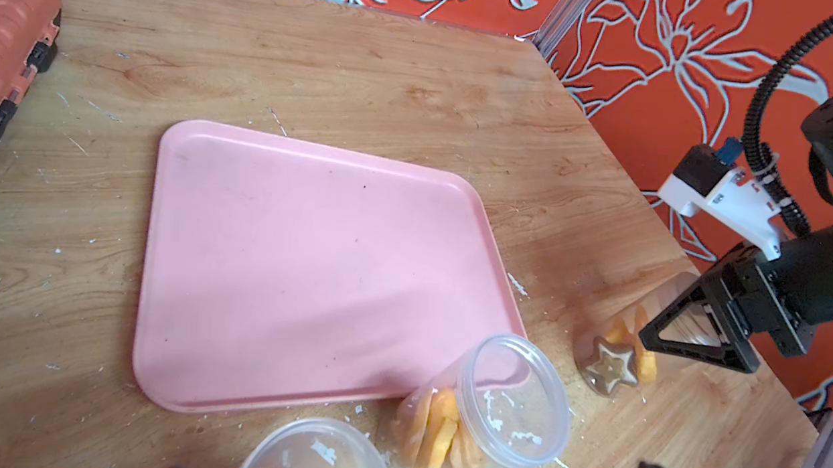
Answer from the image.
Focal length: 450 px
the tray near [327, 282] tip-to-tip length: 0.31 metres
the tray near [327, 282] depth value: 0.36 metres
